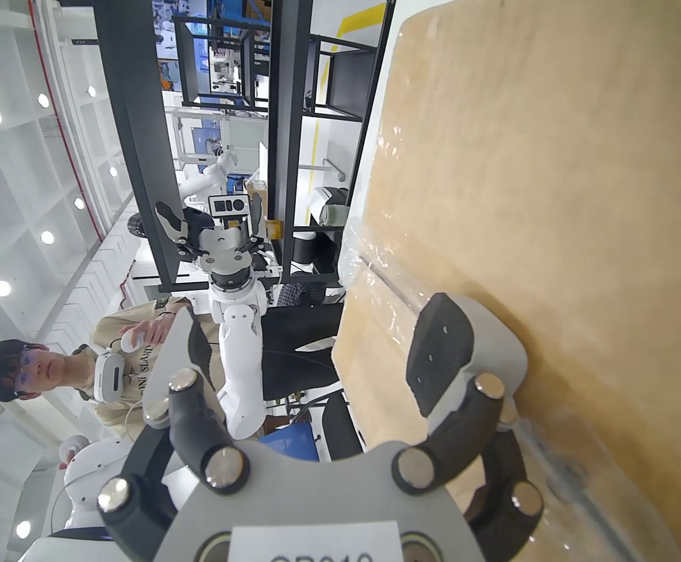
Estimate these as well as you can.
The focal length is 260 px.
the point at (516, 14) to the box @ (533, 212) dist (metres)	0.057
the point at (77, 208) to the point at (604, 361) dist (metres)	6.294
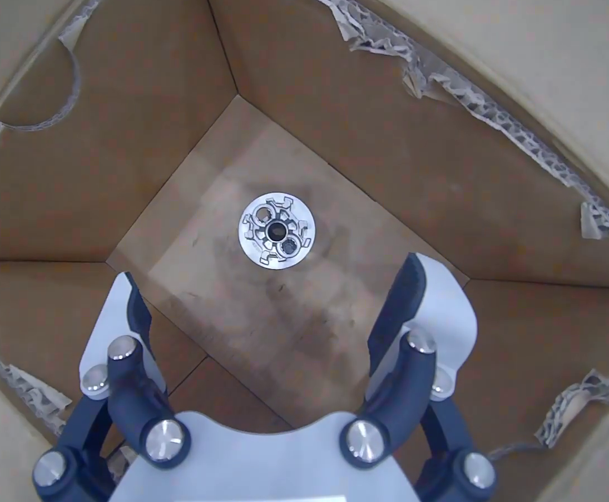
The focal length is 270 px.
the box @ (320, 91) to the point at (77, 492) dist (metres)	0.208
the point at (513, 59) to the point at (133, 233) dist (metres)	0.305
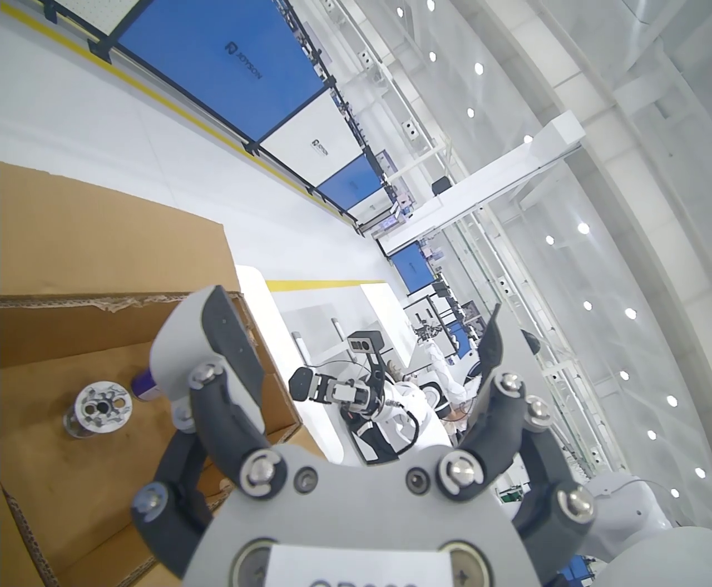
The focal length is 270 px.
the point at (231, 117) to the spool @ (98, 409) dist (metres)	2.888
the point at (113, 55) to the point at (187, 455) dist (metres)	2.700
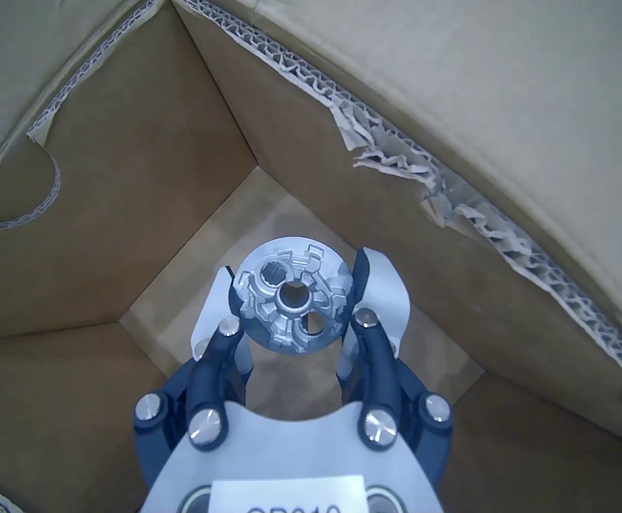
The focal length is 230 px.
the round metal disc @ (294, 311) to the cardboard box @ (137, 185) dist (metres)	0.136
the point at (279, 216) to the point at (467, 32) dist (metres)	0.187
